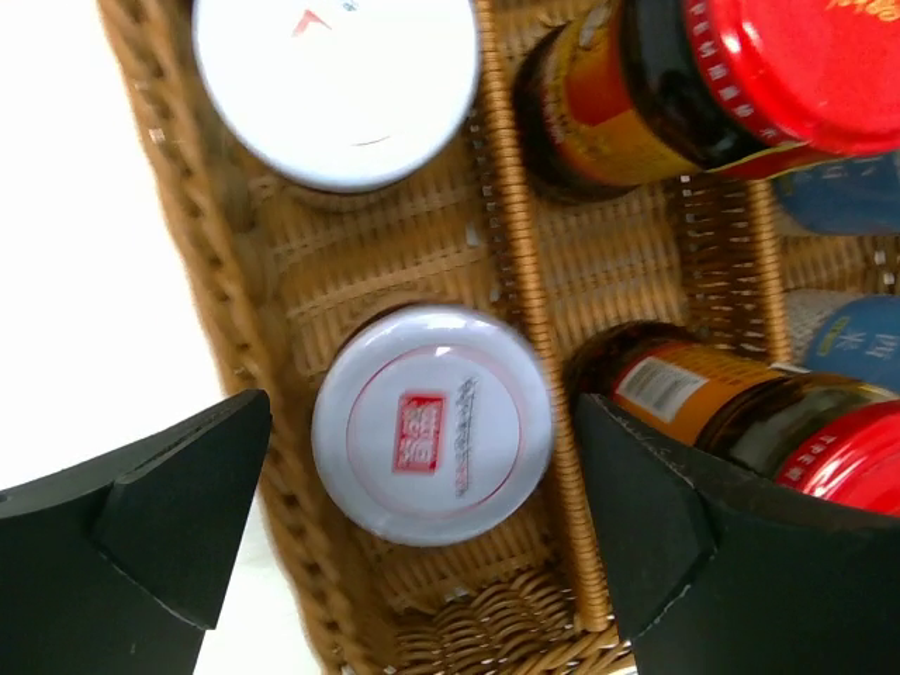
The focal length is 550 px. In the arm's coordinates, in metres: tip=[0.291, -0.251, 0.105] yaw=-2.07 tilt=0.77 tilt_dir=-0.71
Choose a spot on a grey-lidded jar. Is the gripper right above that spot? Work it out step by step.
Grey-lidded jar: at (433, 425)
Spot straight below the gripper: (419, 405)
Gap right in the image ≈ 0.001 m
Gap up in the image ≈ -0.002 m
Image right, in the arm's axes = (cos(yaw), sin(yaw)) = (cos(-2.07), sin(-2.07)) = (-0.479, -0.878)
Image up, in the arm's axes = (-sin(yaw), cos(yaw)) = (0.878, -0.479)
Move = gap right · image right + gap up · image up = 0.001 · (-0.479, -0.878) + (-0.002) · (0.878, -0.479) = (-0.002, 0.000) m
Target = tip + move = (0.291, -0.251) + (-0.002, 0.000) = (0.289, -0.251) m
Distance to move = √((-0.002)² + 0.000²) = 0.002 m
Lined up (within 0.02 m)? 0.002 < 0.02, so yes
